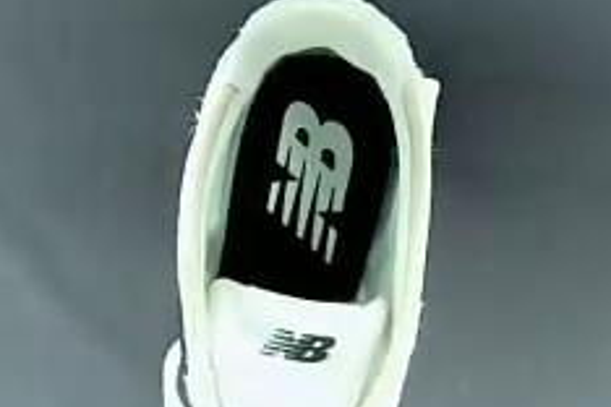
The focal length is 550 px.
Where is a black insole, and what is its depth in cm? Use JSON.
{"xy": [317, 139], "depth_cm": 20.6}
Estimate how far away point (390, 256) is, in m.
0.179
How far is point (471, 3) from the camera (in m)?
0.231
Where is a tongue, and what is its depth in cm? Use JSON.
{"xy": [293, 358], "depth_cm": 17.0}
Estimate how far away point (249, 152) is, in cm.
20.9
